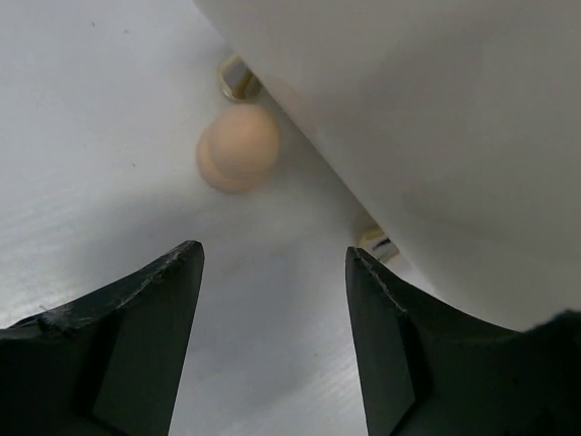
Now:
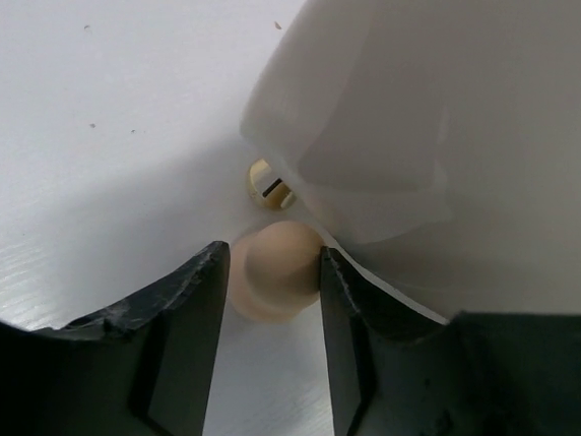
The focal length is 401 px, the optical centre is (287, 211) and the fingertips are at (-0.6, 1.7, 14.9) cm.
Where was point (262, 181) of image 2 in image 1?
[231, 73]
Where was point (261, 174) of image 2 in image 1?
[231, 66]
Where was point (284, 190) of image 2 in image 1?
[249, 78]
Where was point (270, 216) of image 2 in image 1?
[236, 106]
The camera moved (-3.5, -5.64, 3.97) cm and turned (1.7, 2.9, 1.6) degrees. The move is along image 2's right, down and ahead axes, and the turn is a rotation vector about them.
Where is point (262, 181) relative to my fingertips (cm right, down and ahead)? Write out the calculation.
Same point in image 1: (231, 73)
Lens distortion: small
Without the rotation = (231, 73) rotated by (-1.7, -2.9, -1.6) degrees = (207, 87)
Parallax in y = 87 − 181 = -94 px
Pixels from centre = 87 − 211 = -124 px
Depth = (focal length × move down − pixels from centre × move ahead) / parallax = (401 × (-5.64) − (-124) × 3.97) / (-94) = (-2261.64 − (-492.28)) / (-94) = -1769.36 / (-94) = 18.8 cm
Right of the camera = (x − centre x) × depth / focal length = (262 − 287) × 18.8 / 401 = -1.2 cm
Down from the camera = (y − centre y) × depth / focal length = (181 − 211) × 18.8 / 401 = -1.4 cm
Offset = (right, down, depth) − fingertips = (-1.2, -1.4, 18.8) − (-0.6, 1.7, 14.9) = (-0.6, -3.1, 3.9) cm
Is that point where the fingertips would close? no
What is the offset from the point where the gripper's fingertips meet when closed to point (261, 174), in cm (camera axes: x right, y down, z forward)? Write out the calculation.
Same point in image 1: (231, 66)
Lens distortion: small
Without the rotation = (231, 66) rotated by (-1.7, -2.9, -1.6) degrees = (207, 80)
Parallax in y = 80 − 174 = -94 px
Pixels from centre = 80 − 211 = -131 px
Depth = (focal length × move down − pixels from centre × move ahead) / parallax = (401 × (-5.64) − (-131) × 3.97) / (-94) = (-2261.64 − (-520.07)) / (-94) = -1741.57 / (-94) = 18.5 cm
Right of the camera = (x − centre x) × depth / focal length = (261 − 287) × 18.5 / 401 = -1.2 cm
Down from the camera = (y − centre y) × depth / focal length = (174 − 211) × 18.5 / 401 = -1.7 cm
Offset = (right, down, depth) − fingertips = (-1.2, -1.7, 18.5) − (-0.6, 1.7, 14.9) = (-0.6, -3.4, 3.6) cm
Is that point where the fingertips would close? no
